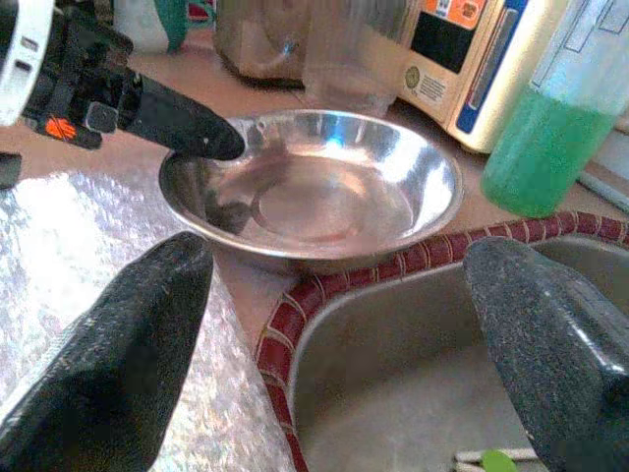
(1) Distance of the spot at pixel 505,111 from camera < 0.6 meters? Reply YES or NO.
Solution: YES
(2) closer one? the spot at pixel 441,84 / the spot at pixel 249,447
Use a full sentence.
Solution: Between the spot at pixel 441,84 and the spot at pixel 249,447, the one more in the foreground is the spot at pixel 249,447.
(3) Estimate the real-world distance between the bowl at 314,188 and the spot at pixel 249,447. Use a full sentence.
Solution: The 3D distance between the bowl at 314,188 and the spot at pixel 249,447 comes to 0.176 meters.
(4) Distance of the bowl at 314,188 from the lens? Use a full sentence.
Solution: From the viewpoint of this photo, the bowl at 314,188 is 0.265 meters away.
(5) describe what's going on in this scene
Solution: a shiny metal bowl sits on a counter beside a sink with a dark red patterned trim around its edge. behind it are a metal container, a cream-coloured boxy object with labels and a clear container of green liquid. black robot parts reach in from the left and the bottom of the view.
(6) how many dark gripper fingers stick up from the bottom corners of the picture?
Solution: there are two, one on each side.
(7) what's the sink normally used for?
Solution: it's normally used for washing things like dishes and hands.
